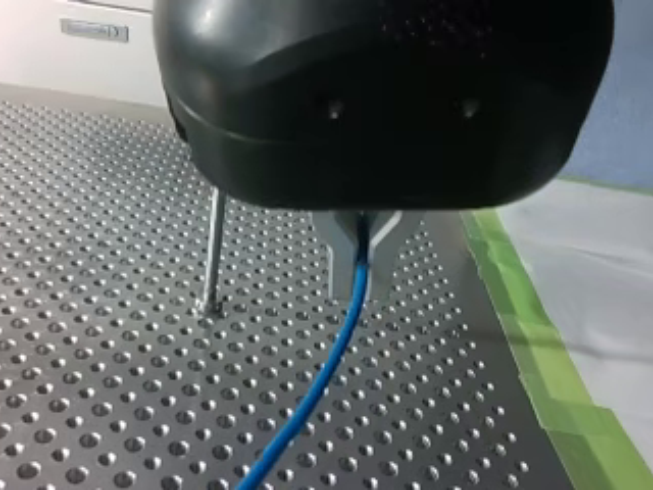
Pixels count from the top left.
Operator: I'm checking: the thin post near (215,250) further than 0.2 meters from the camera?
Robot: yes
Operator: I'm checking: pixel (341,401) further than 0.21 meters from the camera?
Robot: yes
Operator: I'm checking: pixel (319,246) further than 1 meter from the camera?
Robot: no
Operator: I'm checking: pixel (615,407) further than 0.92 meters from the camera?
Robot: no
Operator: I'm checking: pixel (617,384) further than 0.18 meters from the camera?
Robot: yes
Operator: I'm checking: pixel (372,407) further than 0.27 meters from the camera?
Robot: yes
